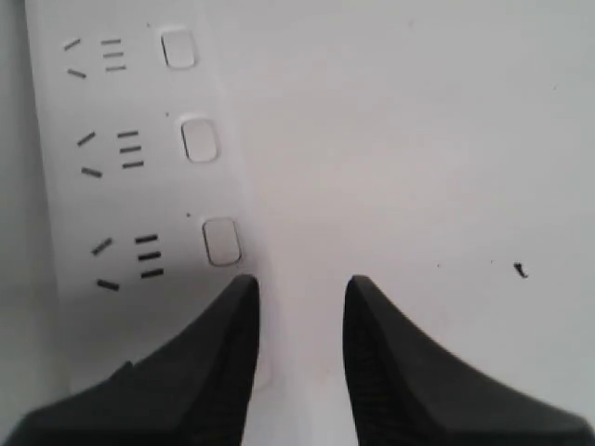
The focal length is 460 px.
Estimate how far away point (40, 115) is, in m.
0.175
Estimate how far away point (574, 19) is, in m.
0.275
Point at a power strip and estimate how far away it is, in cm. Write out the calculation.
Pixel: (153, 231)
Edge pixels: (47, 195), (243, 173)
Span in the image = √((243 - 47)² + (195 - 173)²) = 197 px
Actual span ≈ 7.1 cm
Distance from the camera = focal length × actual span / span in the image = 460 × 7.1 / 197 = 16.6 cm
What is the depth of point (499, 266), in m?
0.221
